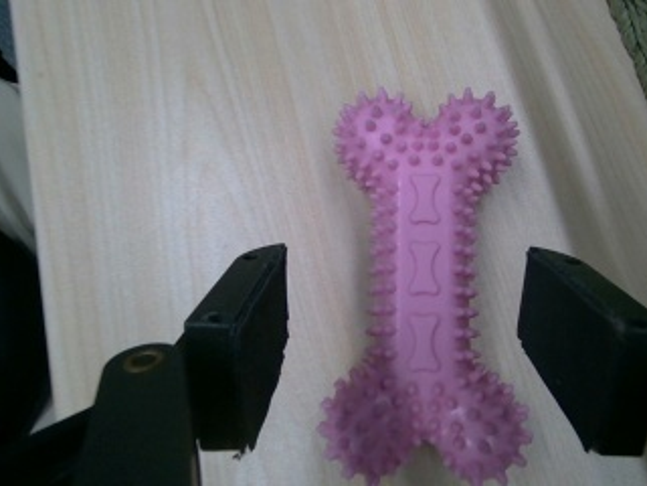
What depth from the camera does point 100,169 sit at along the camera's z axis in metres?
0.18

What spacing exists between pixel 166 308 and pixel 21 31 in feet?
0.45

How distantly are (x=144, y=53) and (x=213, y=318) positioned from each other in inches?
6.04

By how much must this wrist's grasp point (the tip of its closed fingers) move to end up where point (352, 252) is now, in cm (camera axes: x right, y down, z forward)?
(-0.8, -0.3, 4.4)

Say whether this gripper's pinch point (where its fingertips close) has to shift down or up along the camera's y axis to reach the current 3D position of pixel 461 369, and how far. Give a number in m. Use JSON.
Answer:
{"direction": "down", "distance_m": 0.028}

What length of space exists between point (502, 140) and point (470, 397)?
3.01 inches

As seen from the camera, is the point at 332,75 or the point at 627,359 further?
the point at 332,75

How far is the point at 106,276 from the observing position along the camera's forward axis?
0.17 meters

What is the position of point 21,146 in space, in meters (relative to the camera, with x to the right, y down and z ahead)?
(-0.175, -0.056, 0.270)

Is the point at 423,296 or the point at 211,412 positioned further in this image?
the point at 423,296

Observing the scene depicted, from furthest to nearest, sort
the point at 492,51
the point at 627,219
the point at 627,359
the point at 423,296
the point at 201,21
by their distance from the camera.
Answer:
1. the point at 201,21
2. the point at 492,51
3. the point at 627,219
4. the point at 423,296
5. the point at 627,359

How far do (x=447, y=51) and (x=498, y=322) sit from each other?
10.4 centimetres

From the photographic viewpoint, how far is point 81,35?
0.624 ft

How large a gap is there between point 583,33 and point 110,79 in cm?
18.7

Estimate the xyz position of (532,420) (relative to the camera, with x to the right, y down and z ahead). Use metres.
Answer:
(0.067, 0.057, 0.136)

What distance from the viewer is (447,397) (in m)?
0.12

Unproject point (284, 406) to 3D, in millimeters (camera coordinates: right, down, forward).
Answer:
(-13, 54, 148)

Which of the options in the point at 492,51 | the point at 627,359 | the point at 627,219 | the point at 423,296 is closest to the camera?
the point at 627,359

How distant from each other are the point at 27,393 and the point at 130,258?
0.470ft

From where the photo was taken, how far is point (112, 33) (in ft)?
0.62

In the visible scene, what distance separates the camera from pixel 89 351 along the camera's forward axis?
0.530 ft

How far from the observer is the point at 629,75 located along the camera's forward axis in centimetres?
15.3

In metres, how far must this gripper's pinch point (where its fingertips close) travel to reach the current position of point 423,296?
0.02

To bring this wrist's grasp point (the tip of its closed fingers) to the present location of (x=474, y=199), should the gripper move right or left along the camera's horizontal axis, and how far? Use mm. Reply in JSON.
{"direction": "right", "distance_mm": 29}

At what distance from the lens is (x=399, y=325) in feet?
0.40

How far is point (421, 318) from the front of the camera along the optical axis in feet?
0.40
